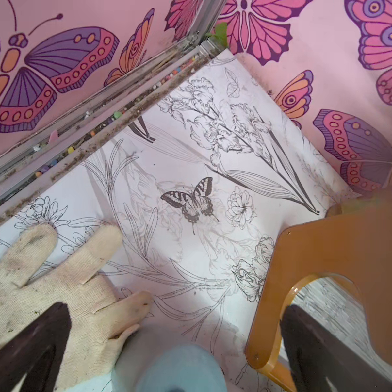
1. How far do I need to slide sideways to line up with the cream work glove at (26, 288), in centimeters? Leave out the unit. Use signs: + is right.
-14.2
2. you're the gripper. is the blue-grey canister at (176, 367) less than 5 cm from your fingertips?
No
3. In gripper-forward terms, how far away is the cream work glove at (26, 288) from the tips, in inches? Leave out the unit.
3.3
